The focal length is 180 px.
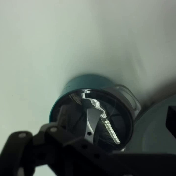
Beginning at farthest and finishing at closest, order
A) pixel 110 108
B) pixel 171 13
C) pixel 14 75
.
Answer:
pixel 14 75
pixel 171 13
pixel 110 108

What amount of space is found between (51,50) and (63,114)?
0.602 ft

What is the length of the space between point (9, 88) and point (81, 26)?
0.561 feet

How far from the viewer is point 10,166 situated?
8.3 centimetres

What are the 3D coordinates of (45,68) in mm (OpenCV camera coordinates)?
(-74, -33, 307)

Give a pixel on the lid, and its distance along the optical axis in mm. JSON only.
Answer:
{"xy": [119, 120], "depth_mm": 231}

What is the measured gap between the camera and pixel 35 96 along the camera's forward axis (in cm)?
32.8

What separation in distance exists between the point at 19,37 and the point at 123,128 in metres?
0.215

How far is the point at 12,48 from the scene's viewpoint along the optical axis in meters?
0.296

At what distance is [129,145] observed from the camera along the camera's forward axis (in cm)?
32.6

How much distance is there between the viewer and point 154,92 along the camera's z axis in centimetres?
31.6

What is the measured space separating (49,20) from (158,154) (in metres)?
0.248

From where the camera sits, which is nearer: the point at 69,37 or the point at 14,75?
the point at 69,37

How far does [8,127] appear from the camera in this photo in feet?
1.173

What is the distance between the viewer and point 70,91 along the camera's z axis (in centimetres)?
22.3

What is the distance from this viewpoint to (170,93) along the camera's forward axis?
12.36 inches

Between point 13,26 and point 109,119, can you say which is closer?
point 109,119

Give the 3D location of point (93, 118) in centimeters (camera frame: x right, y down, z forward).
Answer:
(0.6, 3.7, 22.4)
